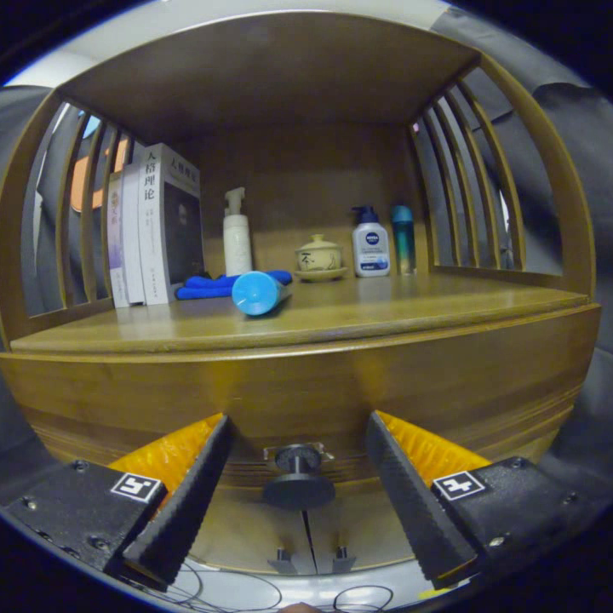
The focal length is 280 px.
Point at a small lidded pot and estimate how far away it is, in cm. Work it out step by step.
Pixel: (319, 257)
Opposite edges: (297, 257), (341, 257)
Size in pixels = 341 - 297 = 44 px
Real size ≈ 8.2 cm
Depth = focal length × real size / size in pixels = 280 × 8.2 / 44 = 52.2 cm
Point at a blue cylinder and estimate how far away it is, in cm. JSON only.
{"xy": [259, 293], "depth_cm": 19.1}
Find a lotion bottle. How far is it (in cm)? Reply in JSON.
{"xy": [371, 245], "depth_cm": 49.7}
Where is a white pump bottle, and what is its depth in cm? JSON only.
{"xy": [237, 234], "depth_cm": 48.1}
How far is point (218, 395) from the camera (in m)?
0.137
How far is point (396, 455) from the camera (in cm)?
9.8
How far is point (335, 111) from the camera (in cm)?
38.0
